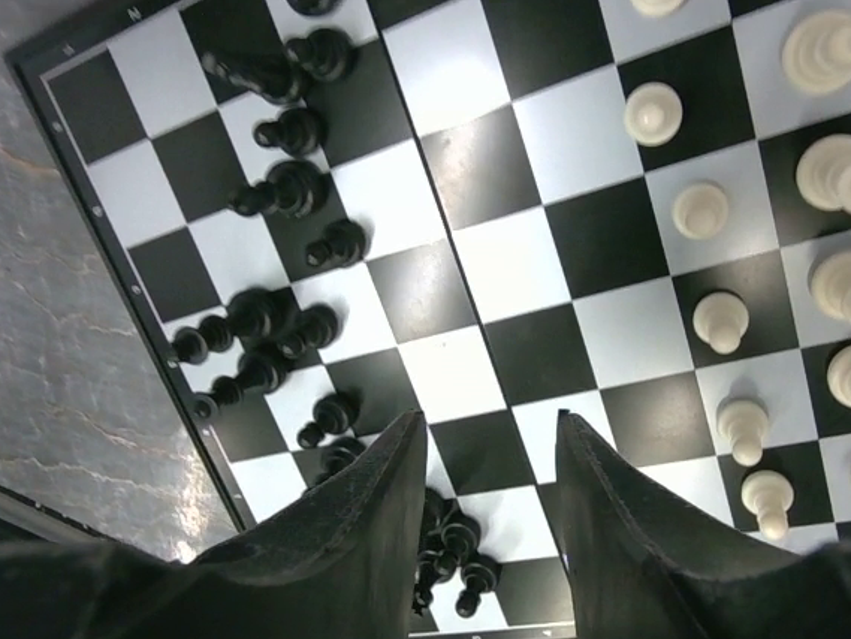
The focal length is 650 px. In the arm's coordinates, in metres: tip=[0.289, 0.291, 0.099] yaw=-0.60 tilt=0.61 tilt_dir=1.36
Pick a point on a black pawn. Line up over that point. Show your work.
Black pawn: pixel (292, 133)
Where the gripper would land: (546, 338)
Offset right in the image ≈ -0.080 m
Offset up in the image ≈ 0.065 m
Image right, in the arm's axes = (cos(yaw), sin(yaw)) = (cos(-0.60), sin(-0.60)) = (0.825, -0.565)
Image up, in the arm's axes = (-sin(yaw), cos(yaw)) = (0.565, 0.825)
Move = offset right × image right + offset up × image up = -0.080 × (0.825, -0.565) + 0.065 × (0.565, 0.825) = (-0.029, 0.099) m
New position = tip + move = (0.289, 0.291) + (-0.029, 0.099) = (0.260, 0.390) m
Length of the move = √((-0.029)² + 0.099²) = 0.103 m
Lined up to begin with (within 0.02 m)? 0.103 ≥ 0.02, so no
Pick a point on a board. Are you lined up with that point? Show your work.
Board: pixel (525, 289)
Where the gripper would land: (546, 338)
Offset right in the image ≈ -0.006 m
Offset up in the image ≈ 0.016 m
Image right, in the arm's axes = (cos(yaw), sin(yaw)) = (cos(-0.60), sin(-0.60)) = (0.825, -0.565)
Image up, in the arm's axes = (-sin(yaw), cos(yaw)) = (0.565, 0.825)
Move = offset right × image right + offset up × image up = -0.006 × (0.825, -0.565) + 0.016 × (0.565, 0.825) = (0.004, 0.017) m
New position = tip + move = (0.289, 0.291) + (0.004, 0.017) = (0.293, 0.308) m
Length of the move = √(0.004² + 0.017²) = 0.017 m
Lined up (within 0.02 m)? 0.017 < 0.02, so yes
